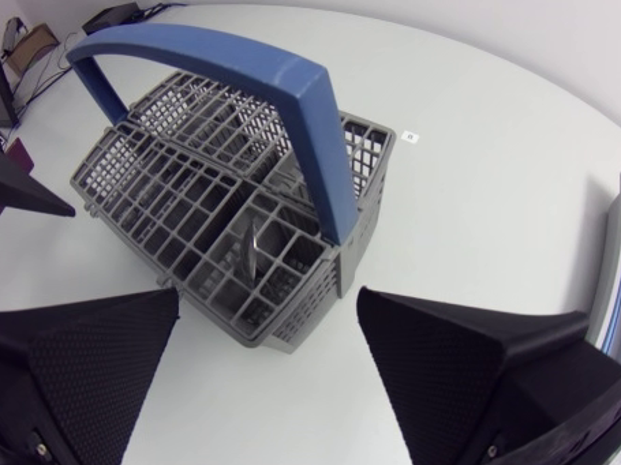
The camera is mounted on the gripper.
**Question:** Which is at less depth: the spot at pixel <254, 352> or the spot at pixel <209, 236>?
**Answer:** the spot at pixel <209, 236>

**Question:** Say which is more distant from the camera: the spot at pixel <320, 7> or the spot at pixel <502, 243>.
**Answer:** the spot at pixel <320, 7>

**Question:** What's the z-distance of the spot at pixel <265, 157> from the camera? No need to be exact.
**Answer:** ~0.18 meters

**Question:** What's the spatial distance between the spot at pixel <254, 352> and the spot at pixel <265, 157>? No need to be exact.
**Answer:** ~0.16 meters

**Question:** How much farther from the camera is the spot at pixel <314, 327> than the spot at pixel <130, 428>? No need to be exact.
**Answer:** ~0.18 meters

